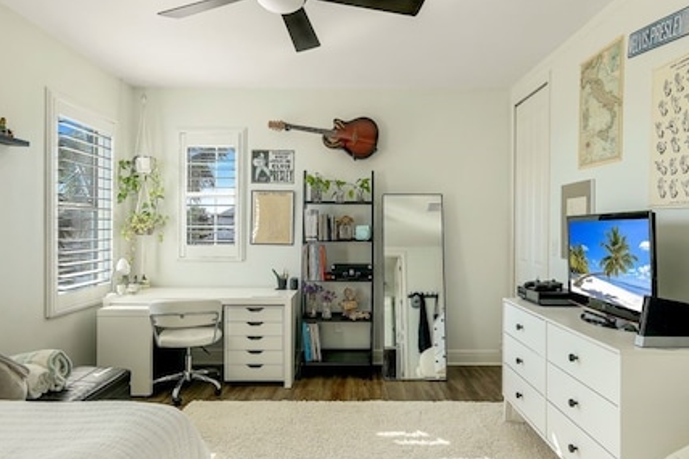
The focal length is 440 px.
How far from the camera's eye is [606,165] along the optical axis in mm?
2605

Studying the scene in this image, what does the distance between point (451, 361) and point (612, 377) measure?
2.56 meters

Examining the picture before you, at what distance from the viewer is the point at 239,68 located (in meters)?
3.68

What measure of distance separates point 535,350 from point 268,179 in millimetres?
2804

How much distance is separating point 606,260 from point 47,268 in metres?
3.53

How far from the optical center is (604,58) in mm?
2603

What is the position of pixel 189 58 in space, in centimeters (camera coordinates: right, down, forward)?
(-121, -134, 350)

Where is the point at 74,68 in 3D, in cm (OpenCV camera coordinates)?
(-205, -123, 342)

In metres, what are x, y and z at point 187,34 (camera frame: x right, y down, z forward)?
(-1.07, -1.34, 3.05)

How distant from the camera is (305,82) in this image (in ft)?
13.3

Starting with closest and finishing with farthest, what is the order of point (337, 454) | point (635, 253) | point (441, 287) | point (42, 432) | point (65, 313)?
point (42, 432), point (635, 253), point (337, 454), point (65, 313), point (441, 287)

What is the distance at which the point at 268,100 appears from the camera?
424 cm

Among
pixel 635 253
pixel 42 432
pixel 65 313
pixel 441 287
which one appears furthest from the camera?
pixel 441 287

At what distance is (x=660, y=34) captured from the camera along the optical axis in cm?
213

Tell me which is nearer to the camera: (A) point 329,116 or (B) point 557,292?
(B) point 557,292

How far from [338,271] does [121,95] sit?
2.56m

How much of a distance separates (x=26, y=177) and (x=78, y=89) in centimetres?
91

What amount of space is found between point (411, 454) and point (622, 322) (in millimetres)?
1341

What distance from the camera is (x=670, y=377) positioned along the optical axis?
1647 millimetres

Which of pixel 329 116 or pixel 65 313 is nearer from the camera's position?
pixel 65 313

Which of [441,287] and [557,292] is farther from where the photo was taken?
[441,287]

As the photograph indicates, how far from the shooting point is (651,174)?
7.25 ft

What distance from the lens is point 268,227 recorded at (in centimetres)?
420
